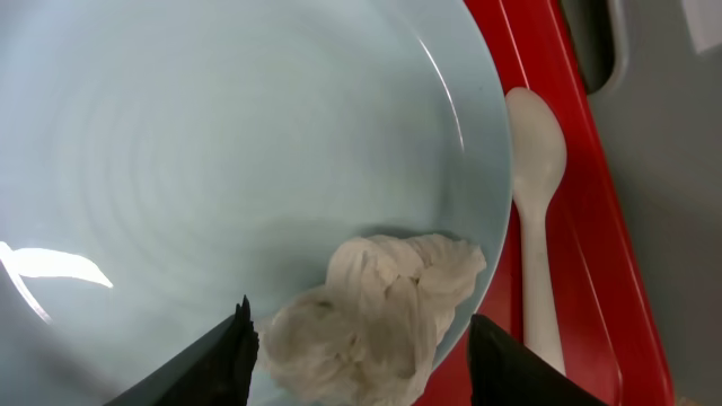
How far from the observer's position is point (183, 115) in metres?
0.121

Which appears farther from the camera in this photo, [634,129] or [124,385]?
[634,129]

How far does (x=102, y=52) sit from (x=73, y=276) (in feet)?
0.231

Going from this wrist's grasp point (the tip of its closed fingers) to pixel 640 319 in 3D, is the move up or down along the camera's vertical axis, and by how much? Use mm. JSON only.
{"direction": "down", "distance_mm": 19}

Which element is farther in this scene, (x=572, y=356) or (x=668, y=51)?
(x=572, y=356)

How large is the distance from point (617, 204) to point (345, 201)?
4.67 inches

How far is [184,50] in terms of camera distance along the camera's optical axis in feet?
0.397

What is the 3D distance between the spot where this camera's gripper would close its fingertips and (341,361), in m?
0.021

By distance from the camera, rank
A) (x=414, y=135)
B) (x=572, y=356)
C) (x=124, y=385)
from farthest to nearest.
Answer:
(x=572, y=356)
(x=414, y=135)
(x=124, y=385)

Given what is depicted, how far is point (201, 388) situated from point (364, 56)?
0.392ft

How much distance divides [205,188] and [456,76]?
99 millimetres

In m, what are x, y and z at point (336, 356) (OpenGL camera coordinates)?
(-0.008, -0.046, -0.110)

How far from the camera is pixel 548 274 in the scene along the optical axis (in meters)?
0.159

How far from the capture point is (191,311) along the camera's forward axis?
12.2cm

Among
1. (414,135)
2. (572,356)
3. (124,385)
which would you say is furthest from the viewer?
(572,356)

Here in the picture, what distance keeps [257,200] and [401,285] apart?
5.8cm

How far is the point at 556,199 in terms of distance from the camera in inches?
6.45

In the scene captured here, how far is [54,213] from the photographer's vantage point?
4.34 inches

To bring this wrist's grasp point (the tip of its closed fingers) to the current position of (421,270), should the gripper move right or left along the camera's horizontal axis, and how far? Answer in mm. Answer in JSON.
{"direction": "right", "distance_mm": 20}

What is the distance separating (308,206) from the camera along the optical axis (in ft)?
0.442

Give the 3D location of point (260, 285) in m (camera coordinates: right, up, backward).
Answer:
(-0.036, -0.029, -0.130)

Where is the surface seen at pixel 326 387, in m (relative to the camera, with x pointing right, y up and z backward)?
(-0.011, -0.057, -0.114)

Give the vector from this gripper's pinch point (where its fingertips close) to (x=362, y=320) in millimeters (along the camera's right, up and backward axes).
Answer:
(1, -2, -16)

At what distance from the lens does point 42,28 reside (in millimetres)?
106

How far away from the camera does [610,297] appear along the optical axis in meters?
0.169

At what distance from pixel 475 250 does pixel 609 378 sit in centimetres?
11.8
